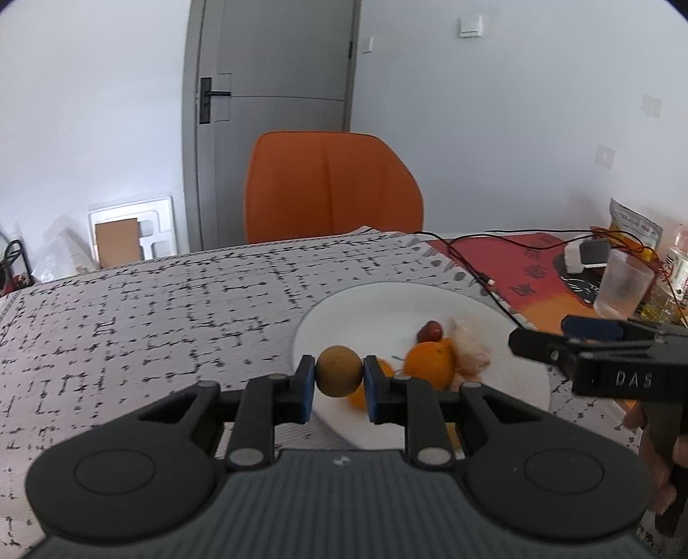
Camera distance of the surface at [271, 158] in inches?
25.0 inches
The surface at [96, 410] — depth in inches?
6.9 inches
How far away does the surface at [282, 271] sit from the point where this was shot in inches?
15.1 inches
